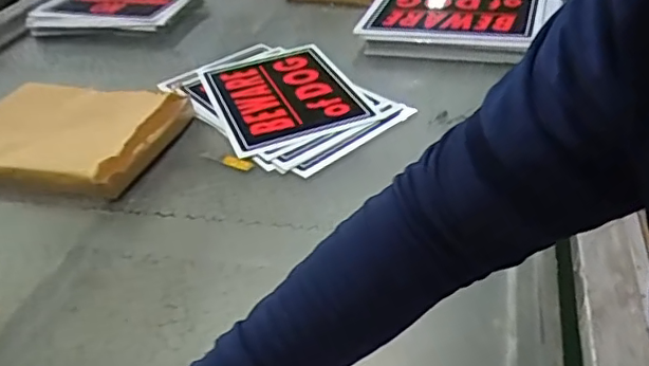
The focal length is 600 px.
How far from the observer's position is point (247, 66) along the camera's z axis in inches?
47.29

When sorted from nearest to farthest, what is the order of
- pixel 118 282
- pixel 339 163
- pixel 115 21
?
pixel 118 282 → pixel 339 163 → pixel 115 21

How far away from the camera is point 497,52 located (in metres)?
1.106

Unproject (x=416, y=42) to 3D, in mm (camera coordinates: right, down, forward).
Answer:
(180, -273, 1163)

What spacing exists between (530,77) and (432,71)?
2.596 feet

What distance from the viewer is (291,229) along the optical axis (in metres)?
0.783

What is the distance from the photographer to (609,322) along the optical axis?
61.2cm

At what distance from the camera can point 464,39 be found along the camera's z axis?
115.3 cm

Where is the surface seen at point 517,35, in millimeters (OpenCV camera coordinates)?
(374, -286, 1157)

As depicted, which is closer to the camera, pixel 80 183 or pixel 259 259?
pixel 259 259

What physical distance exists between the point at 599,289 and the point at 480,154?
0.411 meters

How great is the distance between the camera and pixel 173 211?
83.8 cm

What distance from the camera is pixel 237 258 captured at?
0.738 metres

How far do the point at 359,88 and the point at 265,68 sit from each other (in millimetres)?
240

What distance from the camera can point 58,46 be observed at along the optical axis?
138.5 cm

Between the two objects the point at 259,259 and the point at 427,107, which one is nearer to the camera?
the point at 259,259

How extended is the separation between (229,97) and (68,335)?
0.561 m

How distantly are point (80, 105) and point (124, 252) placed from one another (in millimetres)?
374

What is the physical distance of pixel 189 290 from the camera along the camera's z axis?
0.707 m

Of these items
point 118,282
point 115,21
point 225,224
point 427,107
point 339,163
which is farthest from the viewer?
point 115,21

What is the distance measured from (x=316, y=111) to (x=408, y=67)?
0.196 m

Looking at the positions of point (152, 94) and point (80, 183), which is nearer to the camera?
point (80, 183)

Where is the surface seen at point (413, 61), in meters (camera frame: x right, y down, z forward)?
(0.168, -0.228, 1.124)
